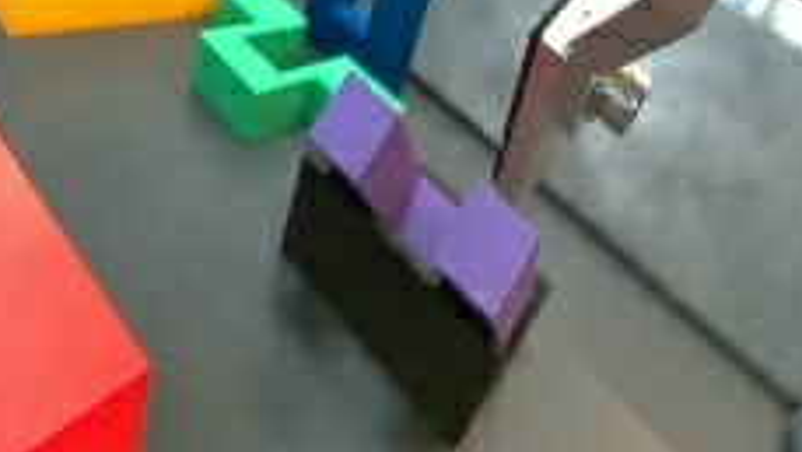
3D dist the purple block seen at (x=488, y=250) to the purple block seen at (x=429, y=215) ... 7.7 centimetres
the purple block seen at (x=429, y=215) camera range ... 28.7 centimetres
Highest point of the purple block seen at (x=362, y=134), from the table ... 8.9 centimetres
